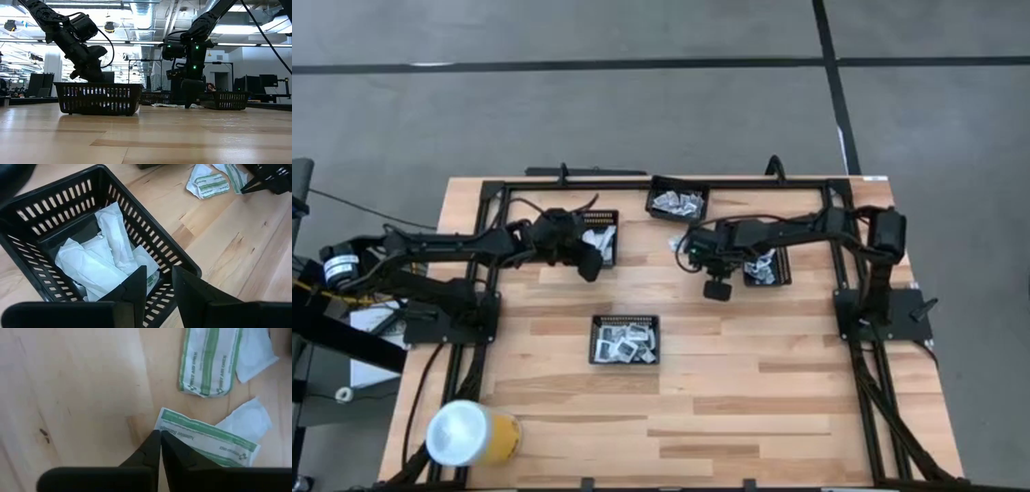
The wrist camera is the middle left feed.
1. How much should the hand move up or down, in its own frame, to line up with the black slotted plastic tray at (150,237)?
up by 1.1 centimeters
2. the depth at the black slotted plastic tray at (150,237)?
around 16.2 centimeters
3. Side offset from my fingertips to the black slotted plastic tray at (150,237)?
left by 0.6 centimeters
